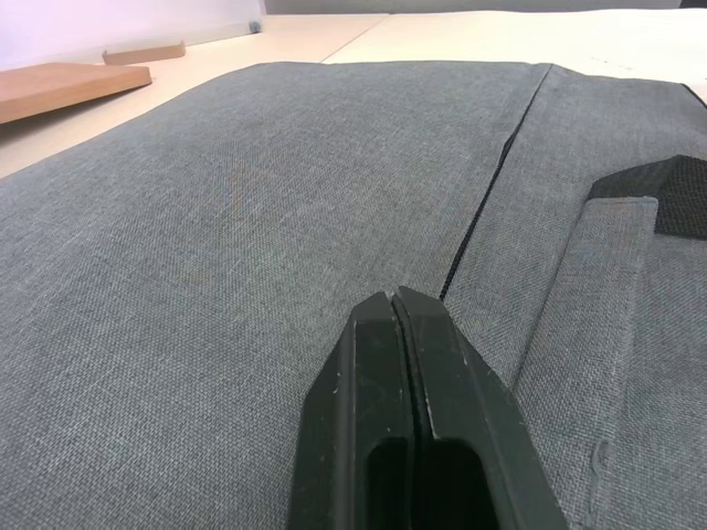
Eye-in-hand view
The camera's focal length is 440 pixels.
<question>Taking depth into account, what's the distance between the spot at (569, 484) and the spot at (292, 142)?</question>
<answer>Roughly 12.6cm</answer>
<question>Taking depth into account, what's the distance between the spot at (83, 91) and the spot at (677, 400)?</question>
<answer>Roughly 44.2cm</answer>
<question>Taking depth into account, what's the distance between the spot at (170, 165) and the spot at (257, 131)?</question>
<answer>Roughly 3.3cm</answer>
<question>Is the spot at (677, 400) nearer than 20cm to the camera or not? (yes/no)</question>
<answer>Yes</answer>
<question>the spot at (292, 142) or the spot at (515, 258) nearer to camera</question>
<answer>The spot at (515, 258)</answer>
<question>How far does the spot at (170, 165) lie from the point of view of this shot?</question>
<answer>Roughly 14.6cm</answer>
